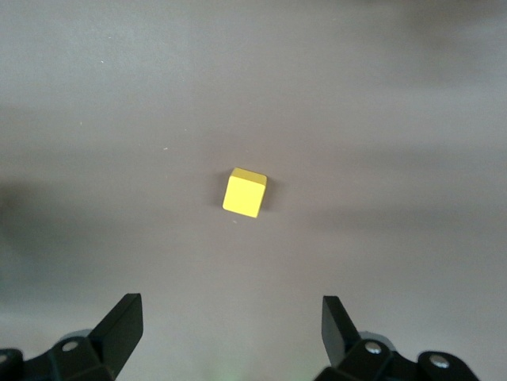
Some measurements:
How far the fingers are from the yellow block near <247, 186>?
roughly 0.258 m
